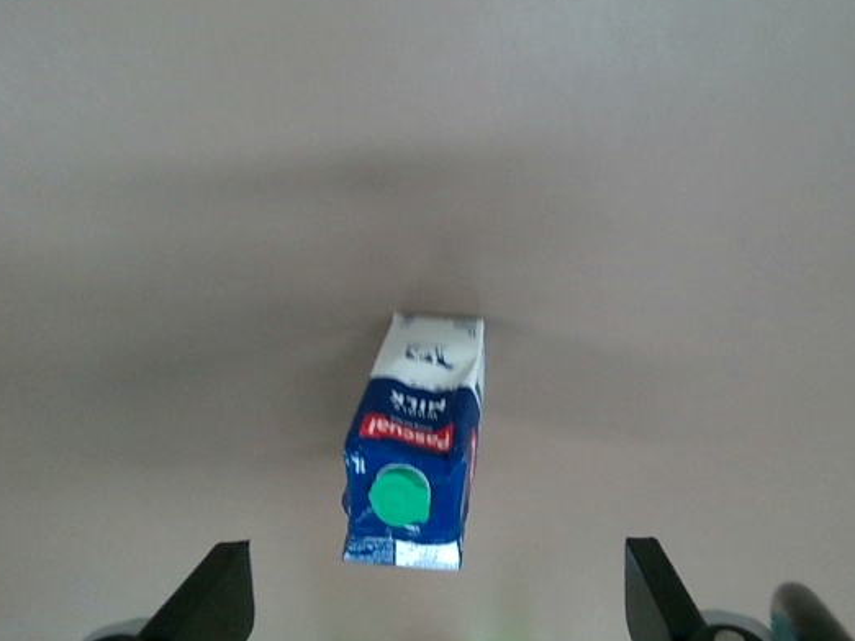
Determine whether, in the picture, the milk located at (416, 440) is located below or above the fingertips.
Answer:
above
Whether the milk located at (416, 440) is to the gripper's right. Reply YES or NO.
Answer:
NO
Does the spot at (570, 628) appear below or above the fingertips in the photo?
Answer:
below
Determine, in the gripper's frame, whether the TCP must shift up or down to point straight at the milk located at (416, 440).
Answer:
down
